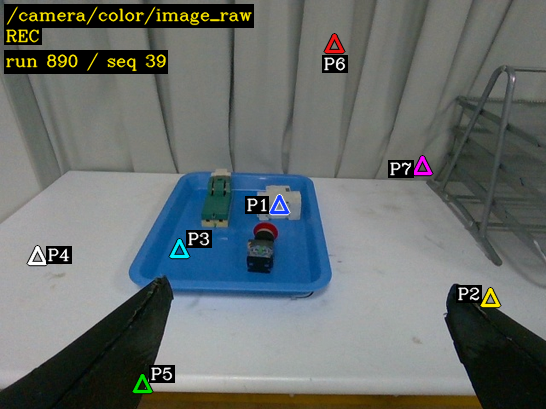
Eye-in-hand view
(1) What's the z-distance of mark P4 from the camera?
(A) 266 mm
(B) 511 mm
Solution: (B)
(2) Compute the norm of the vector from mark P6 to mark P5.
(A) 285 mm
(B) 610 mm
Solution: (B)
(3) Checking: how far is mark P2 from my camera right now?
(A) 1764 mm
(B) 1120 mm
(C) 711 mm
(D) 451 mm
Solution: (D)
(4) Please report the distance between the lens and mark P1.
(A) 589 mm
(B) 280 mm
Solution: (A)
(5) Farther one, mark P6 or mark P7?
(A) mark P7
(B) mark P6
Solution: (A)
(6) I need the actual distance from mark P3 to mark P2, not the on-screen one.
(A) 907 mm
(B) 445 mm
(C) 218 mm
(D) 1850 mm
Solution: (B)
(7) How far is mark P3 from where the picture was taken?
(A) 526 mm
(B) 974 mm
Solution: (A)
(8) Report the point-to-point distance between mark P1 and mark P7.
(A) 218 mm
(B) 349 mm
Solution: (B)
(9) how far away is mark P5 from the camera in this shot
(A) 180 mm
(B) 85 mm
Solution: (B)
